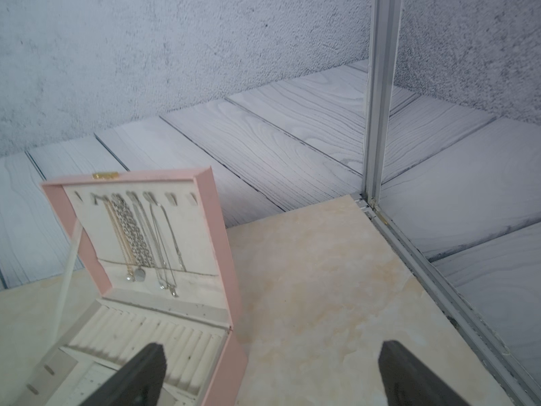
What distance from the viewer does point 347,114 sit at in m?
0.42

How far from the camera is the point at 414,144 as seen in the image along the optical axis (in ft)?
1.43

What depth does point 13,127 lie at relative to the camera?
41.9cm

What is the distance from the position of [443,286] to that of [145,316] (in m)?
0.42

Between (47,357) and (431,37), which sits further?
(431,37)

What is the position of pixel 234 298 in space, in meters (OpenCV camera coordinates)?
(-0.039, 0.099, 0.245)

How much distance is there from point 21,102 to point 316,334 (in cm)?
59.8

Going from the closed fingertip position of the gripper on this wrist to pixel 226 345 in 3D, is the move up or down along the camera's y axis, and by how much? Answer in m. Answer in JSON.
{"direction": "down", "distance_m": 0.088}

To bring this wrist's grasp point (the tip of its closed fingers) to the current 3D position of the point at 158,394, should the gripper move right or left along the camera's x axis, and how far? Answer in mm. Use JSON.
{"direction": "left", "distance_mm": 44}

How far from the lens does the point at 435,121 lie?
1.263ft

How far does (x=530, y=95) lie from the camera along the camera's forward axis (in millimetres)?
257

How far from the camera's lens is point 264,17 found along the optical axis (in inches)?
16.53

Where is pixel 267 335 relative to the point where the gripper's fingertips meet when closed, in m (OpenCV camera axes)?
(-0.005, 0.116, 0.214)

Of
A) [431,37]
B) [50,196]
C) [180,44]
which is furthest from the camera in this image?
[180,44]

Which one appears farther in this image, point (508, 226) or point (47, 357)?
point (508, 226)

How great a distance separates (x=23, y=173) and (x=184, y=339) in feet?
1.47

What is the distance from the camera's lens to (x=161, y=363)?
0.09m

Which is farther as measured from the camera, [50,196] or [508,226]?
[508,226]

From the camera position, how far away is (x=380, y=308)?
0.30m

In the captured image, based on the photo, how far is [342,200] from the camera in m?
0.49

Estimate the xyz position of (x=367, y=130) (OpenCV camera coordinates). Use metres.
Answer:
(0.185, -0.128, 0.440)

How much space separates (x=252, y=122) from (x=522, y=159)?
1.226 feet

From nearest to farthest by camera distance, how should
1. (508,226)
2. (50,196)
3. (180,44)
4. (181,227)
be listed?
(181,227) → (50,196) → (508,226) → (180,44)

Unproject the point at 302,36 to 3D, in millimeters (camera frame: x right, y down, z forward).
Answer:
(60, -288, 438)

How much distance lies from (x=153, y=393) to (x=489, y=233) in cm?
42.3

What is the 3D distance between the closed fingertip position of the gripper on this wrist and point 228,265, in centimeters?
14.4

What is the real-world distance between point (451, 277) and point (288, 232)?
27.1 centimetres
